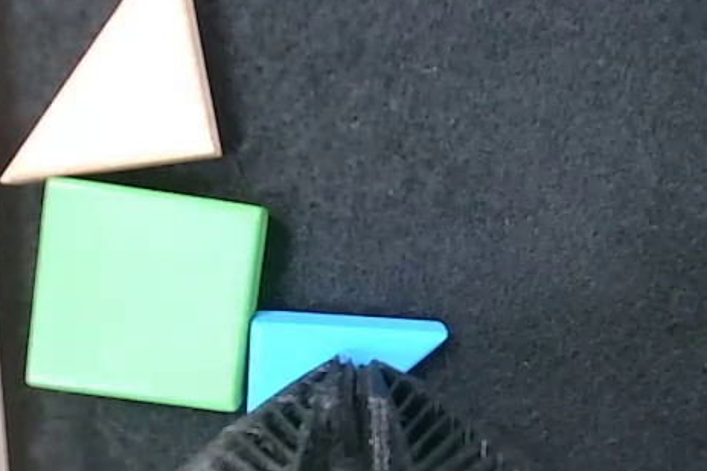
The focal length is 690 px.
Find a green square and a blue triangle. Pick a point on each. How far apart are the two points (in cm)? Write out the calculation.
Green square: pixel (148, 275), depth ≈ 11.8 cm
Blue triangle: pixel (290, 343), depth ≈ 12.2 cm
Gap across the image ≈ 2.6 cm
Depth gap = 12.2 − 11.8 = 0.4 cm
Total distance = √(gap across the image² + depth gap²) = √(2.6² + 0.4²) = 2.6 cm
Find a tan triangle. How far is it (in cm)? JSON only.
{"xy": [131, 108], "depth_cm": 11.8}
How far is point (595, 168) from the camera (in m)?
0.13
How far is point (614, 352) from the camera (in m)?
0.13
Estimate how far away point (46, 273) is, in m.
0.12
